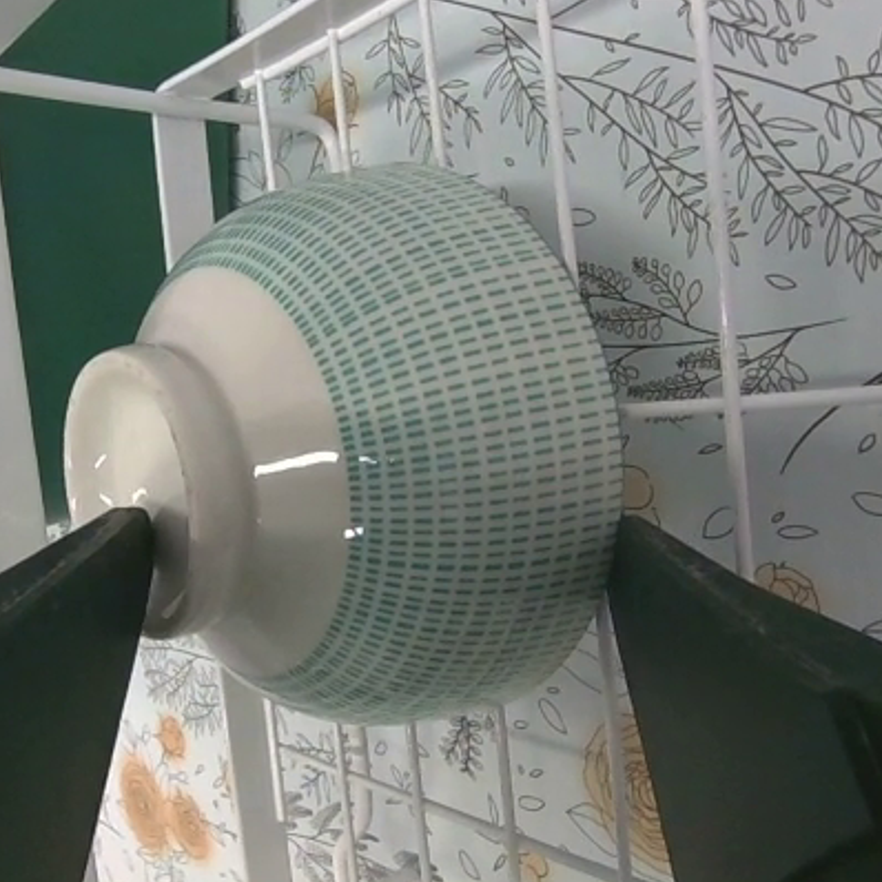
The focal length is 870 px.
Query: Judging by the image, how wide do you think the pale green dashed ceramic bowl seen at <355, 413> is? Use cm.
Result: 8 cm
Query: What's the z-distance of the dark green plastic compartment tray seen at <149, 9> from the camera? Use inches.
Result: 10 in
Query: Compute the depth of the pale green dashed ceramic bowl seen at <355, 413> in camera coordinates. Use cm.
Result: 13 cm
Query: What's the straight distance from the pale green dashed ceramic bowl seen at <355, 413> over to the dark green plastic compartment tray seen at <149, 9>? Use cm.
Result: 18 cm
